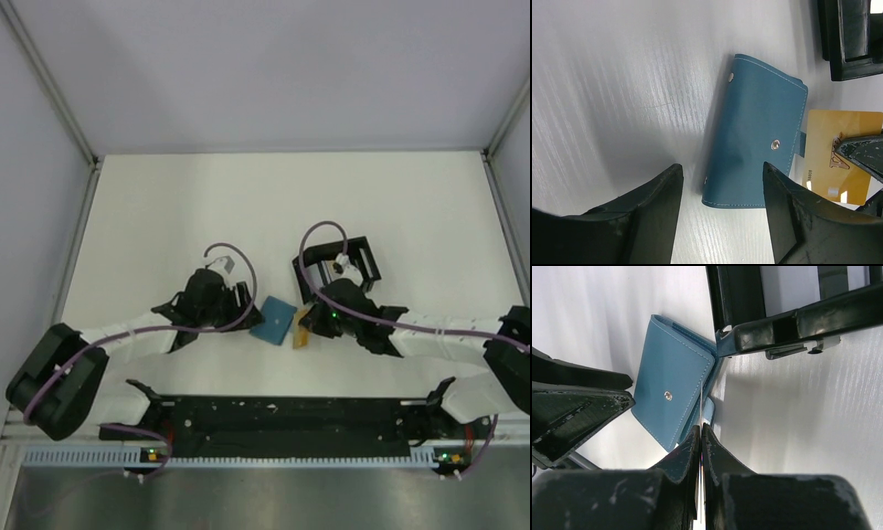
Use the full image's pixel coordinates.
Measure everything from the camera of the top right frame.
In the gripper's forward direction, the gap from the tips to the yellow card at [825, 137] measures 4.2 cm.
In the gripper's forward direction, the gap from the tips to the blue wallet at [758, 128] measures 3.0 cm.
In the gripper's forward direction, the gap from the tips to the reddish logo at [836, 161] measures 2.7 cm.
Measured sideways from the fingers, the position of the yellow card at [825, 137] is 8.6 cm right.
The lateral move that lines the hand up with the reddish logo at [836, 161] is 9.6 cm right.
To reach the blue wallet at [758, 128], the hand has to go right.
